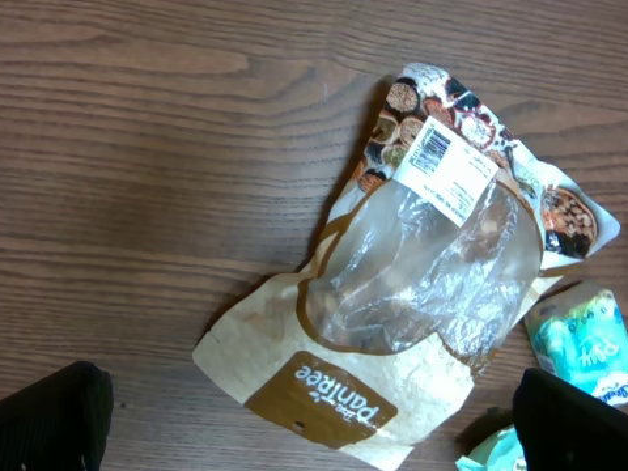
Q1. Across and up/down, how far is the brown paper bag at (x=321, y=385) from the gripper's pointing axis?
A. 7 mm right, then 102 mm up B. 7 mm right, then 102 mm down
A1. B

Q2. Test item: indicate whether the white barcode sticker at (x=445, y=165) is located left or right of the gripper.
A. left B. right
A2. B

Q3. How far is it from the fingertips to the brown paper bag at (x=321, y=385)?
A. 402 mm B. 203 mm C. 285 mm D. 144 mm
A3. D

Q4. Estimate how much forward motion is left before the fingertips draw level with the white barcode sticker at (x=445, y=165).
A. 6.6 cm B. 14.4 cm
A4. B

